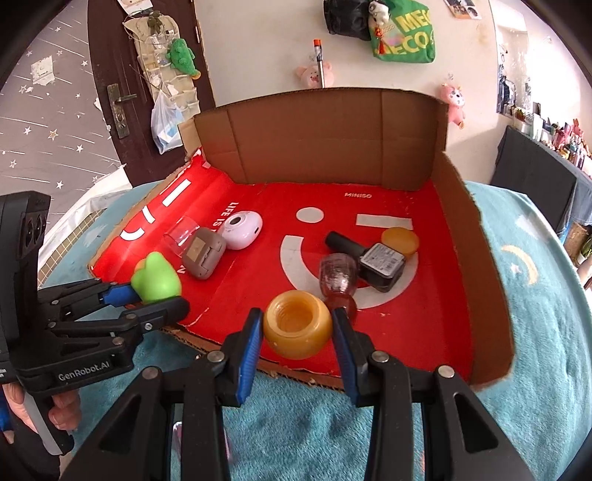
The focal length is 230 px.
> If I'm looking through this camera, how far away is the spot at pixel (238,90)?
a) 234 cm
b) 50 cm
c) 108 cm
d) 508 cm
c) 108 cm
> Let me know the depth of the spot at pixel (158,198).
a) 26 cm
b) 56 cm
a) 26 cm
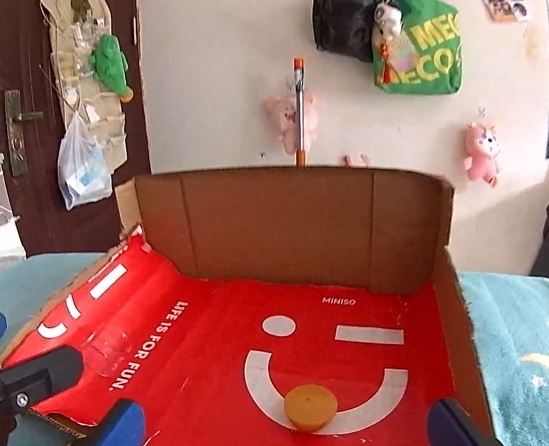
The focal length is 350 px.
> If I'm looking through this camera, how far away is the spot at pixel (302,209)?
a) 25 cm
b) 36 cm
b) 36 cm
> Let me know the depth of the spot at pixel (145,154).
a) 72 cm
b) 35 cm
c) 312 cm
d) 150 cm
d) 150 cm
